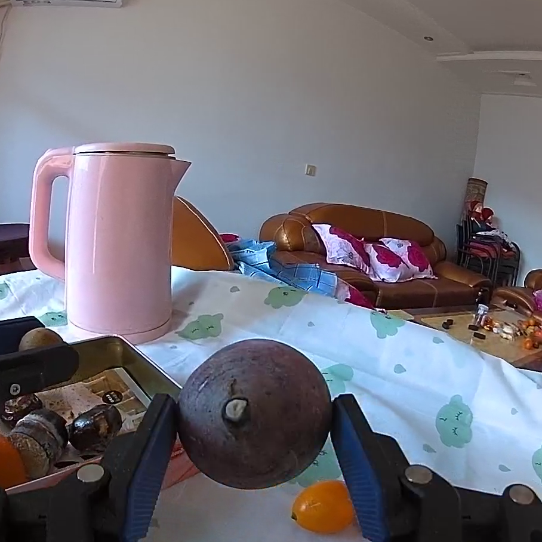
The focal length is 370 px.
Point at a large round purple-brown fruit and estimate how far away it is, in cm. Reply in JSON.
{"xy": [255, 406], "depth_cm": 9.9}
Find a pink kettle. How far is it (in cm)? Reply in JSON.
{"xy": [116, 269], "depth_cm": 38.9}
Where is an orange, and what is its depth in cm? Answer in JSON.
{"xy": [322, 508], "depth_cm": 19.4}
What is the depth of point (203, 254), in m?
1.339
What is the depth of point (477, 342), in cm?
146.6
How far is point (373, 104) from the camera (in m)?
2.917
